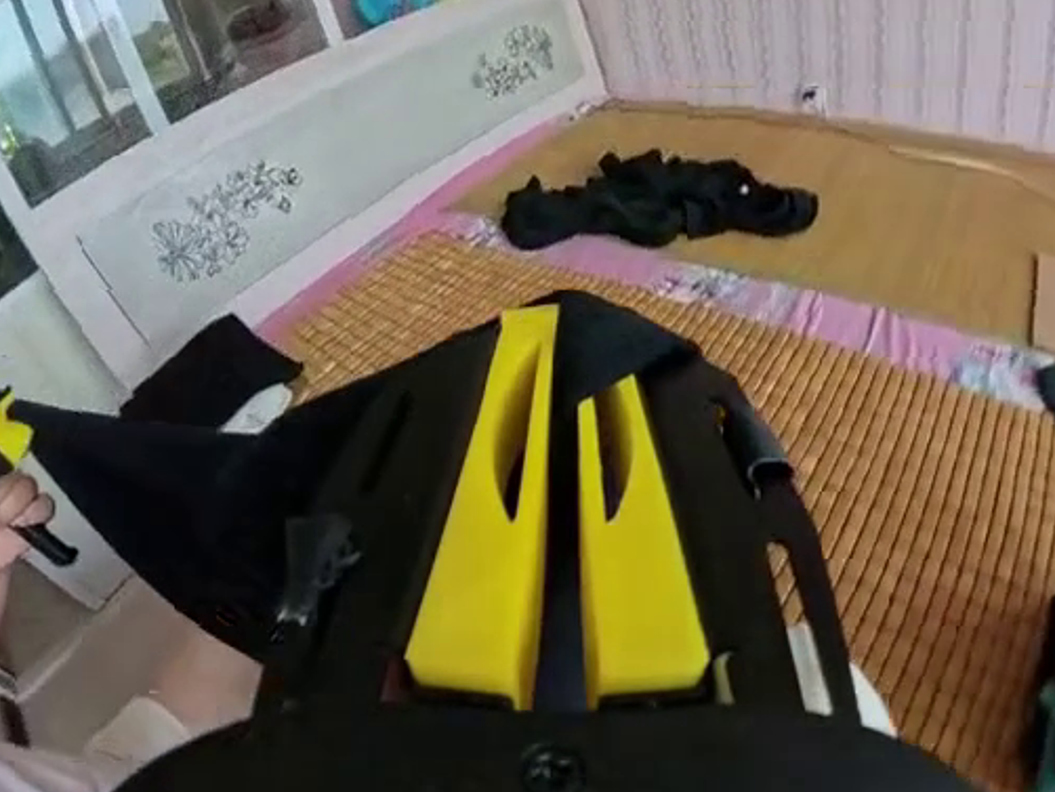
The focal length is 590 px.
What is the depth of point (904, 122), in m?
1.369
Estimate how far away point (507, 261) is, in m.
1.232
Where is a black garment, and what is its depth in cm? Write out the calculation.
Location: (648, 202)
Opposite edges: (505, 202), (813, 196)
Size in pixels = √((813 - 505)² + (202 - 196)²) = 308 px
Actual size ≈ 67.6 cm
Distance from the camera = focal length × actual size / size in pixels = 590 × 67.6 / 308 = 129.5 cm
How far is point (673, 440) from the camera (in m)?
0.086
